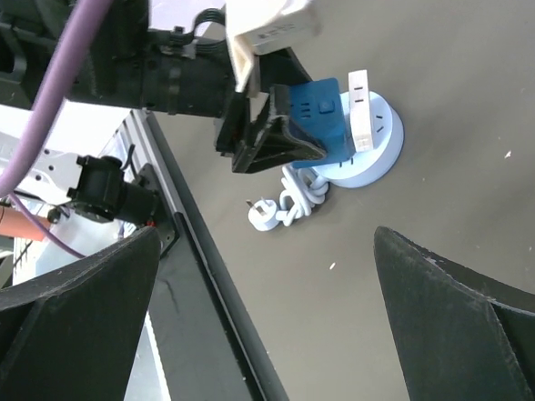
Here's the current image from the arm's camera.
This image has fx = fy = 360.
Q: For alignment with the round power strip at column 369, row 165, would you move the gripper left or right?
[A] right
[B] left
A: A
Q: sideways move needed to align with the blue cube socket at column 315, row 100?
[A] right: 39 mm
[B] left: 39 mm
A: A
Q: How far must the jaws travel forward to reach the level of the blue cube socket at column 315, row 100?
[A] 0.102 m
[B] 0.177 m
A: B
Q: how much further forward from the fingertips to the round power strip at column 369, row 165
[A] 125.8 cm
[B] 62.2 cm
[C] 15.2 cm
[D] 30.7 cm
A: C
